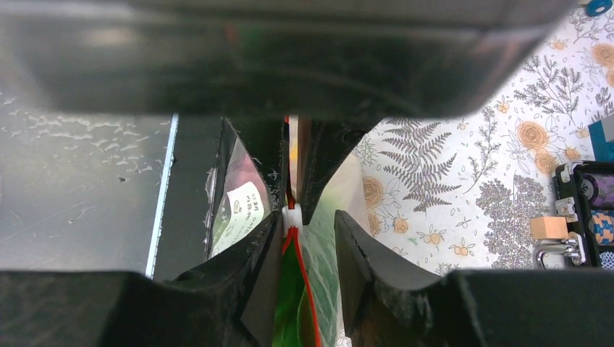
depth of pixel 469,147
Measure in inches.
16.1

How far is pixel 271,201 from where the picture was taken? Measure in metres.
0.145

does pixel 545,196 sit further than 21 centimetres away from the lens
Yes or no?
Yes

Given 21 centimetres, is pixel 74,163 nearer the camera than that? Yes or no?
No

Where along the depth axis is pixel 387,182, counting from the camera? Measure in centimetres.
39.5

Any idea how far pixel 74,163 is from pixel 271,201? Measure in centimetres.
38.2

